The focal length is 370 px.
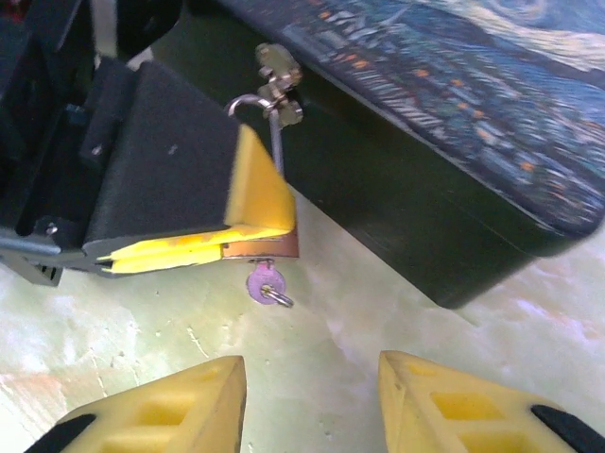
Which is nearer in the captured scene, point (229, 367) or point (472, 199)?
point (229, 367)

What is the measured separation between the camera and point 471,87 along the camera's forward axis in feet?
0.446

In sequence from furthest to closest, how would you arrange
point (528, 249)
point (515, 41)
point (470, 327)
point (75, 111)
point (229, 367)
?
point (470, 327)
point (515, 41)
point (528, 249)
point (75, 111)
point (229, 367)

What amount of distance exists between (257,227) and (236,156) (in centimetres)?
2.4

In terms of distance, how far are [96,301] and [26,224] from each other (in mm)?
92

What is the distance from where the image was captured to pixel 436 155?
0.125m

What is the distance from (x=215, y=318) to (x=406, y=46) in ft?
0.470

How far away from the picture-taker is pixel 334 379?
0.535 feet

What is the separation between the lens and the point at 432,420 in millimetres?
60

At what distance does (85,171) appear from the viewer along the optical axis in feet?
0.332

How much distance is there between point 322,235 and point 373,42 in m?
0.095

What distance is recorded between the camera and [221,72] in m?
0.188

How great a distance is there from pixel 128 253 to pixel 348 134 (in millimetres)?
94

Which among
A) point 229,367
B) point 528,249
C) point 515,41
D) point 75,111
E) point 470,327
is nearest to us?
point 229,367

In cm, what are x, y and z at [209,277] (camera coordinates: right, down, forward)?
(-4.7, 2.5, 18.1)

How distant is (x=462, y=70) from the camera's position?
0.140 meters

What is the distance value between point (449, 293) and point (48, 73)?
6.63 inches

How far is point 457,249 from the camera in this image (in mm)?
147

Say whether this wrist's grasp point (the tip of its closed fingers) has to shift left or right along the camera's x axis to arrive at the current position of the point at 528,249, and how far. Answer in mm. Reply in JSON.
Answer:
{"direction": "right", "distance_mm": 73}

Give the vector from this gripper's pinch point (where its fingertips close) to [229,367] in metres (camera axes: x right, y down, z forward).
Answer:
(-0.019, -0.005, -0.012)

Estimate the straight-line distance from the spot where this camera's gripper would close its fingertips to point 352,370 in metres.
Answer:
0.080

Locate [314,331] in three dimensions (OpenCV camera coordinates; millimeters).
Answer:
(4, 49, 172)

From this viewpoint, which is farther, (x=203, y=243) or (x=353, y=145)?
(x=353, y=145)

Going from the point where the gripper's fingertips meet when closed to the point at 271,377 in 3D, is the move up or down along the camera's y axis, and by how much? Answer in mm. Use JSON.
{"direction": "down", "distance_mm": 30}

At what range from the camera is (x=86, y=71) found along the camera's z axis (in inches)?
4.20

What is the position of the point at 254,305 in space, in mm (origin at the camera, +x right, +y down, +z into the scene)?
(-24, 37, 176)

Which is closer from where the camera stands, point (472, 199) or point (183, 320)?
point (472, 199)
